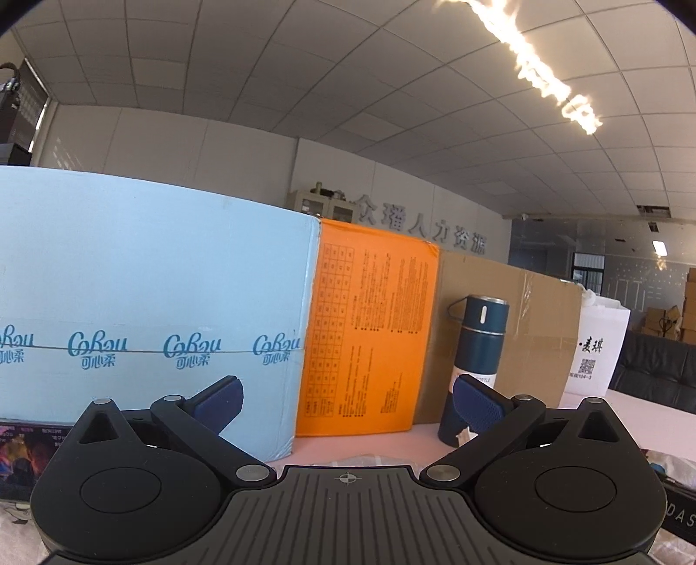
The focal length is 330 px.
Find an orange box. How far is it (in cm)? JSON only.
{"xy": [369, 330], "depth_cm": 41.5}
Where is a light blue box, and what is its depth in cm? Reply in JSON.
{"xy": [152, 304], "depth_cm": 22.5}
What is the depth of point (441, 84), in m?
2.164
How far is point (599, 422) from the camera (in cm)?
7.5
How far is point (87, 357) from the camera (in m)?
0.190
